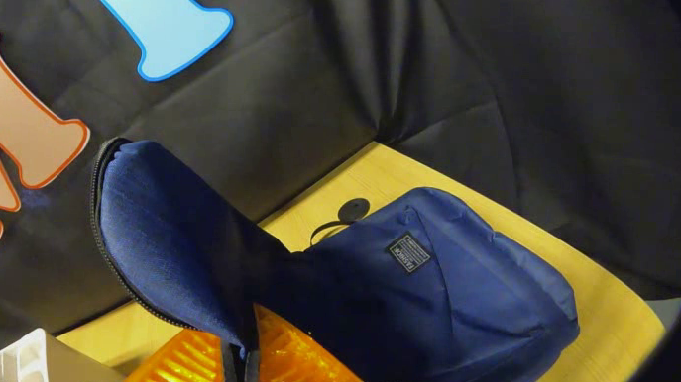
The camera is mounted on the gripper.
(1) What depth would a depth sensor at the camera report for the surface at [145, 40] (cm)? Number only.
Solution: 35.5
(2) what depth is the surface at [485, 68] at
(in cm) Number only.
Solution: 65.0
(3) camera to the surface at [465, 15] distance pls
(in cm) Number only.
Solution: 56.9
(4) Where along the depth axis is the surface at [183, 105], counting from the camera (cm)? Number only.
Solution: 42.8
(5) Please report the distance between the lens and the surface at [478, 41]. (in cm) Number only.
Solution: 60.5
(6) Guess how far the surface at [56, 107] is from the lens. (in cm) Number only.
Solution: 31.2
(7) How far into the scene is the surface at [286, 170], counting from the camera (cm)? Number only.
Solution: 59.2
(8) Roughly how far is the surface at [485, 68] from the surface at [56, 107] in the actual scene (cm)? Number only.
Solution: 86.7
